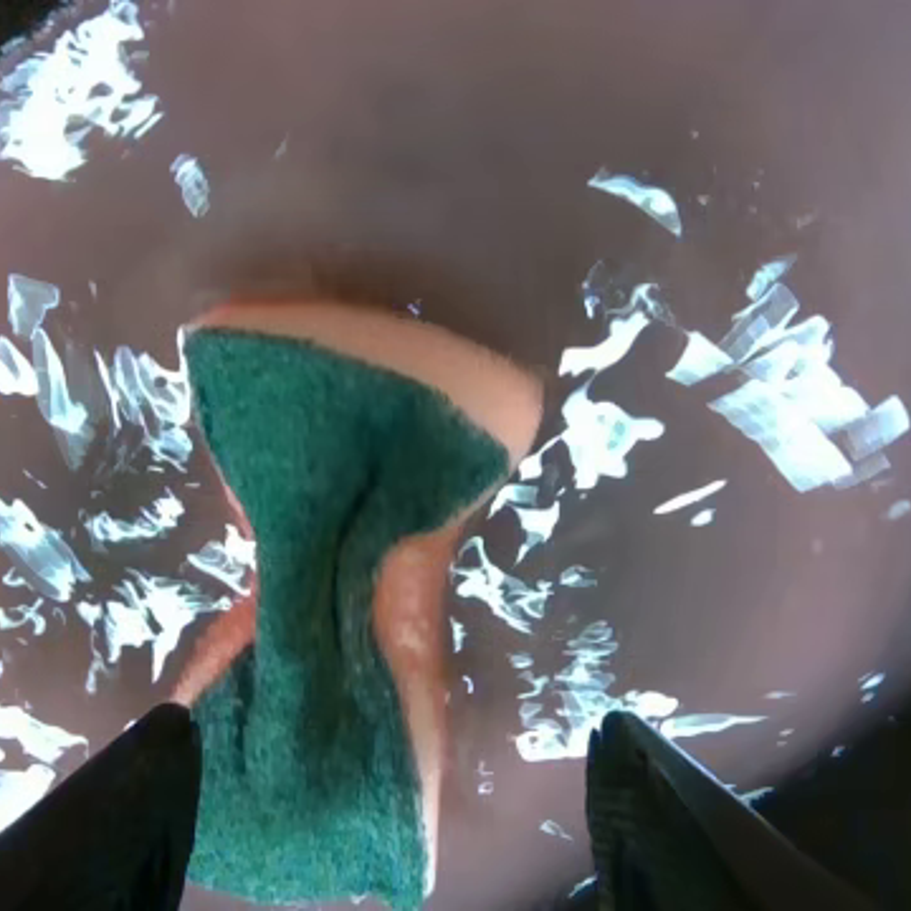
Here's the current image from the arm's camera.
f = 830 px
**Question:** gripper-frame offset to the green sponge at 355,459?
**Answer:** Left 0.4 cm, up 2.3 cm, forward 3.0 cm.

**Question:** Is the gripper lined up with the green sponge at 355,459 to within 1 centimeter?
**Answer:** Nope.

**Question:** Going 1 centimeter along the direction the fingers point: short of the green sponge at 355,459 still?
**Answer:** Yep.

